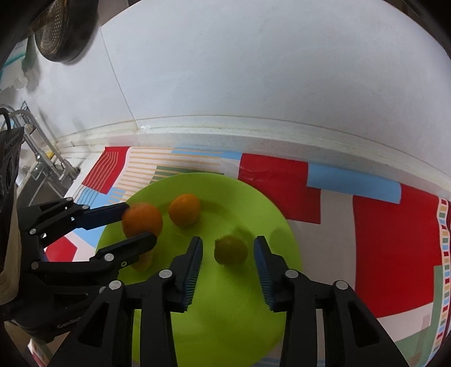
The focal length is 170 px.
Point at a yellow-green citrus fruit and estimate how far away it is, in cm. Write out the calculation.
Position in the image: (230, 250)
Edge pixels: (231, 235), (231, 266)
Size in the image = 266 - 235 = 31 px
True size ≈ 2.5 cm
Distance = focal length * true size / size in the image = 170 * 2.5 / 31 = 13.7 cm
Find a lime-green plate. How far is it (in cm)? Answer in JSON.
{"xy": [240, 198], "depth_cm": 18.1}
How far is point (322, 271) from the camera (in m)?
0.140
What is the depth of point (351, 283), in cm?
12.6
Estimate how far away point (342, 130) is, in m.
0.167
